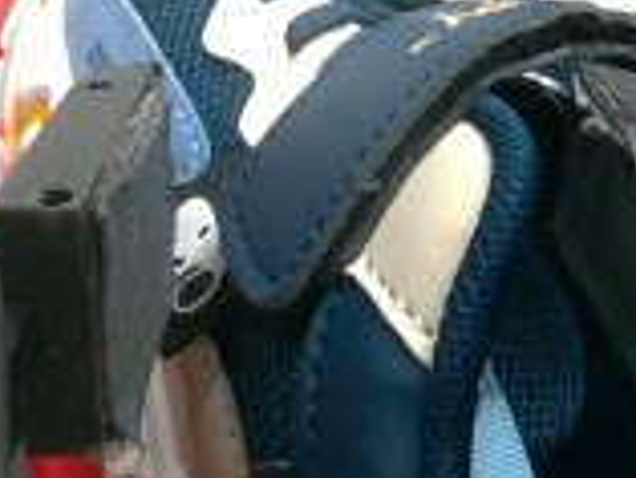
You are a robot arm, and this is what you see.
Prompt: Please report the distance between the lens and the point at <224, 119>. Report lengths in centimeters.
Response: about 12.8cm

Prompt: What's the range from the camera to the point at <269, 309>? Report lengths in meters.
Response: about 0.093m

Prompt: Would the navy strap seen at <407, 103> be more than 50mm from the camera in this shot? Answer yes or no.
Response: yes

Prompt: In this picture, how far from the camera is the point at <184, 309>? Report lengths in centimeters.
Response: about 10.6cm

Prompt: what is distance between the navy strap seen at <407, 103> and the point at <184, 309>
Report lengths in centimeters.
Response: about 3.8cm

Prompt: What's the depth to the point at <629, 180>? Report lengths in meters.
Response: about 0.085m

